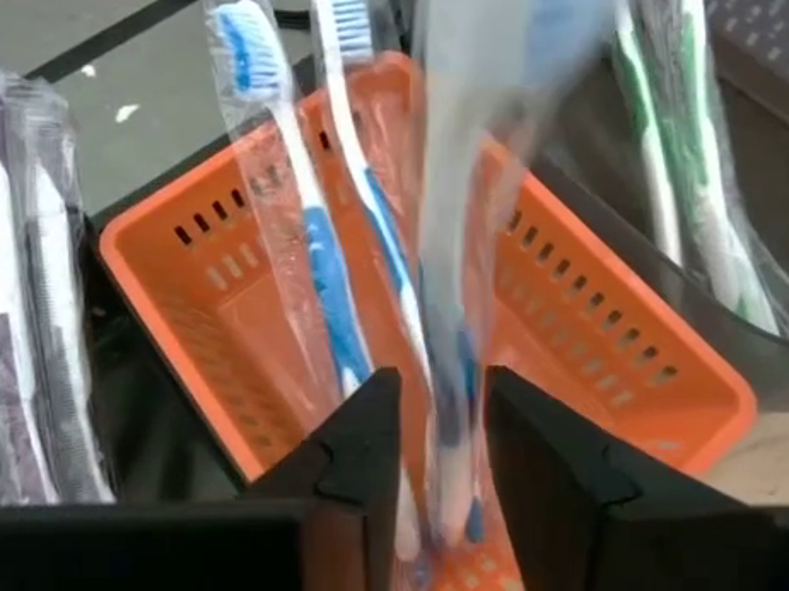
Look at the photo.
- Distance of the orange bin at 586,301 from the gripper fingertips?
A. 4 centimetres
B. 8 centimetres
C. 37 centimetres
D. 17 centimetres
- B
